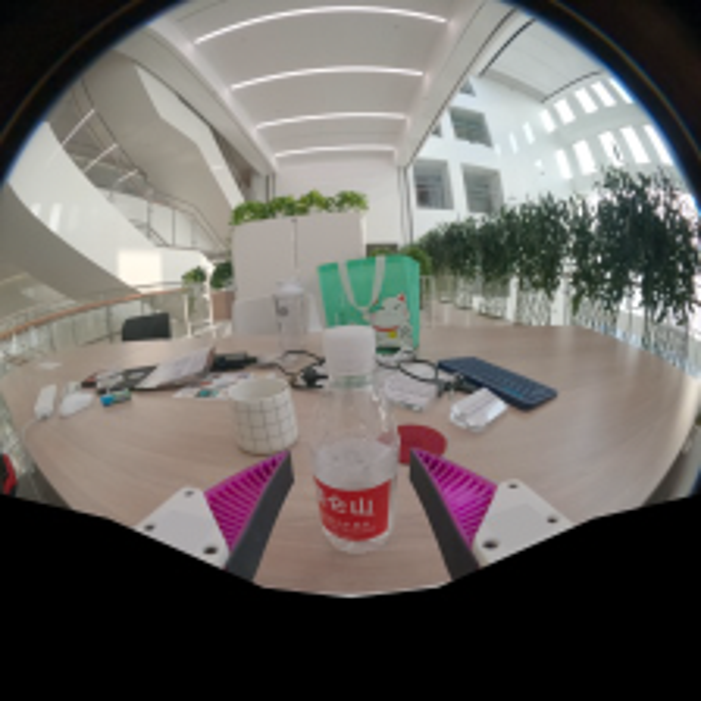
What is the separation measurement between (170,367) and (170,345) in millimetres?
456

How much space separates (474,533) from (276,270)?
109.88 inches

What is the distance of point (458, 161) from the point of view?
4423 millimetres

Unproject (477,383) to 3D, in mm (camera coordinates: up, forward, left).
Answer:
(-63, 465, -230)

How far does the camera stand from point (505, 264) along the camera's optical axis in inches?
97.93

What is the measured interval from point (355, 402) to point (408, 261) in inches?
22.78

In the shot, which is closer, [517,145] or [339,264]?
[339,264]

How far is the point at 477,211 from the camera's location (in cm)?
471.0

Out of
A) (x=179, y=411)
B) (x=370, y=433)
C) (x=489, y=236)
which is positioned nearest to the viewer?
(x=370, y=433)

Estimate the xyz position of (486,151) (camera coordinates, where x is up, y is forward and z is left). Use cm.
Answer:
(406.1, 395.2, -276.8)

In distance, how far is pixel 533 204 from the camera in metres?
1.856

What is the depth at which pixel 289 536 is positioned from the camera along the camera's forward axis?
7.23 inches

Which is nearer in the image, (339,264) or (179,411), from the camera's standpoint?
(179,411)

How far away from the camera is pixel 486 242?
270.1 centimetres

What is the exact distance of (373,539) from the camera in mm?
157

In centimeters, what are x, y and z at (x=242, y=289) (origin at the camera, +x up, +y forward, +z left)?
(62.3, 266.0, 114.9)

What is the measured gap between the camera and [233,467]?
273mm

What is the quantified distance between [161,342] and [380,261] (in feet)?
3.328

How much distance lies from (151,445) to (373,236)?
5762 mm

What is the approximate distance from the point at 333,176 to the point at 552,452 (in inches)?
246.67

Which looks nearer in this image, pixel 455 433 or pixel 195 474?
pixel 195 474

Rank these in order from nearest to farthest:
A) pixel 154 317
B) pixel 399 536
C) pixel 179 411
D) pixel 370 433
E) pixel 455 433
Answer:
pixel 370 433, pixel 399 536, pixel 455 433, pixel 179 411, pixel 154 317

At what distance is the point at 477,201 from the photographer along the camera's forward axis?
464.6 centimetres
